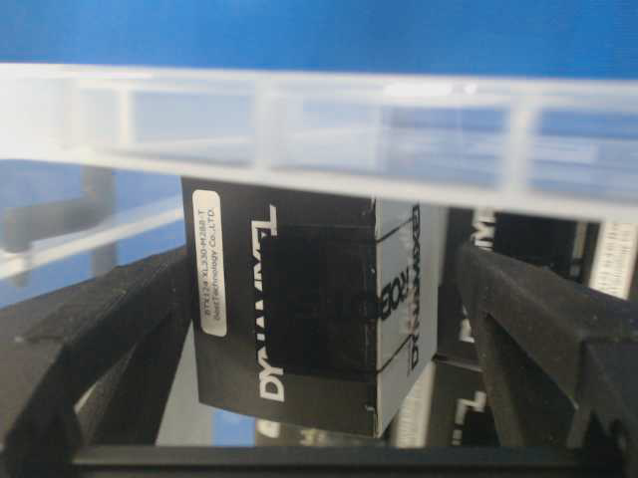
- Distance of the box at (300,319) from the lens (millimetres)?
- About 138 mm
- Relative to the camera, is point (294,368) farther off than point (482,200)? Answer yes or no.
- Yes
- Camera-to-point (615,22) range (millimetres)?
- About 195 mm
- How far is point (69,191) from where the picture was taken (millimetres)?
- About 142 mm
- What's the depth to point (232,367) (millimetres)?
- About 147 mm
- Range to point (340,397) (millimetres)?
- About 138 mm
